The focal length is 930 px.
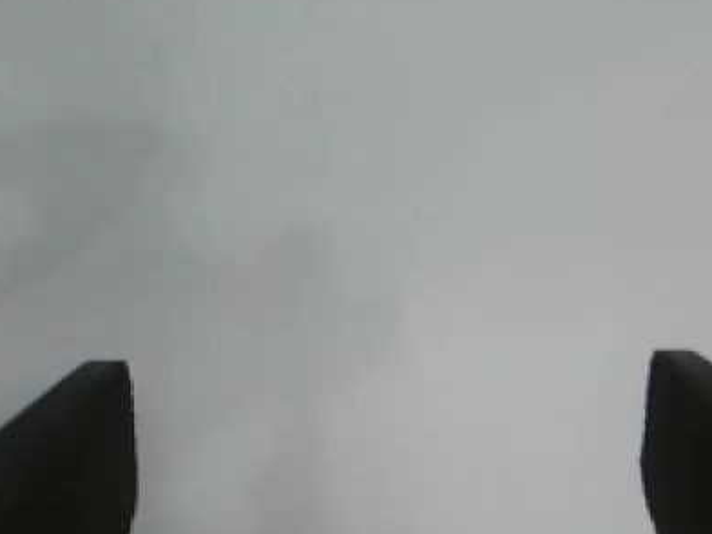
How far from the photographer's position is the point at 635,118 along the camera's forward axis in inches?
16.73

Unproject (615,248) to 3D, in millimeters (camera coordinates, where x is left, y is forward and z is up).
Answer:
(-109, 391, 8)

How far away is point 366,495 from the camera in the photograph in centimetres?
34.0

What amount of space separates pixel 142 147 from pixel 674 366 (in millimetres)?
353

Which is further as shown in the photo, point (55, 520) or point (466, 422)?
point (466, 422)

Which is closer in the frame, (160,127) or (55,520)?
(55,520)

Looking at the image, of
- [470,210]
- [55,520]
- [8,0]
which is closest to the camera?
[55,520]

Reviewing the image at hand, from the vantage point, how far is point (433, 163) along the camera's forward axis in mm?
418

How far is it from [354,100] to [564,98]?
0.327 ft

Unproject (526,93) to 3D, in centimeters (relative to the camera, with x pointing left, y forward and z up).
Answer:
(-8.1, 43.7, 8.3)

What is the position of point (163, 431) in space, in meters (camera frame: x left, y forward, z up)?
(0.071, 0.356, -0.061)

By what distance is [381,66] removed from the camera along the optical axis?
45.1 centimetres

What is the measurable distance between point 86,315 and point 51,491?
298mm

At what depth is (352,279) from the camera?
389 millimetres

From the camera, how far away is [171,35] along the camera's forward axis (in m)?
0.47

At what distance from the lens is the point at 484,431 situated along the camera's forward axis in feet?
1.15

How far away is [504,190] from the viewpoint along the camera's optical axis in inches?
16.09

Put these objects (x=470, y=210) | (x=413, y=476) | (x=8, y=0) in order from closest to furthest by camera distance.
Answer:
(x=413, y=476) < (x=470, y=210) < (x=8, y=0)

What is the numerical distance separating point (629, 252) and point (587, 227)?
2.0cm

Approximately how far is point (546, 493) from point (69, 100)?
0.28 m

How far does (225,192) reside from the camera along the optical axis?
1.362 feet

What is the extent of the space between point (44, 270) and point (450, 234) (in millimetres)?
172

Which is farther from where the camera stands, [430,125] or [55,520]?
[430,125]
